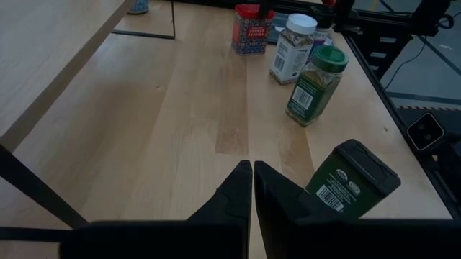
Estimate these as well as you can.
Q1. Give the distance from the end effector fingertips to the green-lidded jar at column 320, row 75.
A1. 23 cm

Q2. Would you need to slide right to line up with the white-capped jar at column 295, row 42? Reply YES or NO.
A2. YES

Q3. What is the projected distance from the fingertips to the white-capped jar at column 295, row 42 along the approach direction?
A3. 29 cm

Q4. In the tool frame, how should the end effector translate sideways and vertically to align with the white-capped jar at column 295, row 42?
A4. right by 9 cm, up by 6 cm

